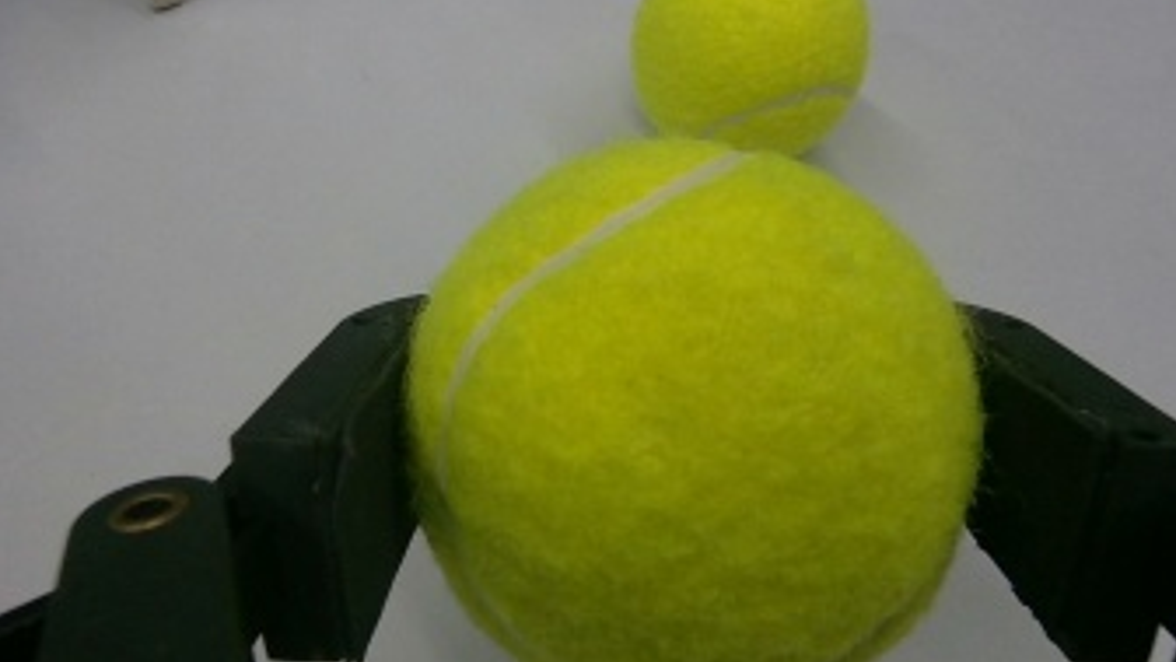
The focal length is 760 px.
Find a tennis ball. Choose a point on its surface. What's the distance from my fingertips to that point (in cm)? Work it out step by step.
Where the fingertips would meet: pixel (674, 348), depth: about 11.2 cm
Tennis ball: pixel (694, 418), depth: about 6.6 cm
Ahead = object depth - fingertip depth = 6.6 - 11.2 = -4.6 cm
Right of the fingertips: about -0.2 cm
Down from the fingertips: about 0.3 cm
Straight-line distance = sqrt(ahead^2 + right^2 + down^2) = sqrt((-4.6)^2 + (-0.2)^2 + 0.3^2) = 4.6 cm
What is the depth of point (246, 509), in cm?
6.8
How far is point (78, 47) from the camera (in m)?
0.256
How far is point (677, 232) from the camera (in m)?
0.070
